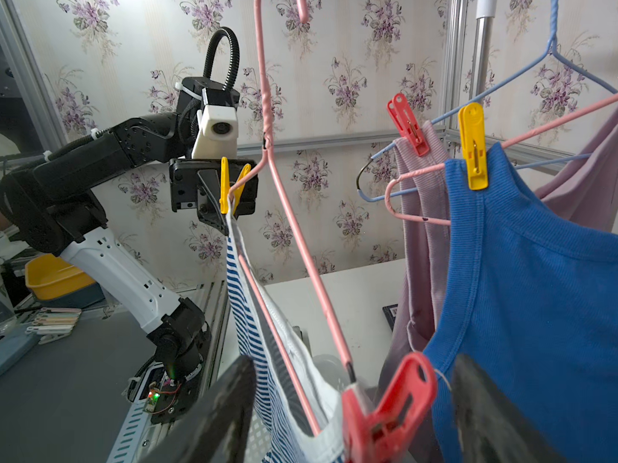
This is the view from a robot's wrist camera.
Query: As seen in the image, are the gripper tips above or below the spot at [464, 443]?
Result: Above.
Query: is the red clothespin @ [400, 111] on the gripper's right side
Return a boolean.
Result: True
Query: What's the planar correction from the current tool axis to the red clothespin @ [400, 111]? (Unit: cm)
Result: Right: 4.4 cm, up: 4.3 cm.
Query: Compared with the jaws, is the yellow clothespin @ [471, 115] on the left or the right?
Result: Right.
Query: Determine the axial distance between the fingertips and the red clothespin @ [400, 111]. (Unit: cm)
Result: Approximately 21.1 cm.
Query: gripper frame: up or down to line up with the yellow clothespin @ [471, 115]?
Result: Up.
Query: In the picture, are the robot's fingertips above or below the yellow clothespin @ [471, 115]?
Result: Below.
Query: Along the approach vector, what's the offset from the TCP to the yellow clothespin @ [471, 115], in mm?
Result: Approximately 147 mm.
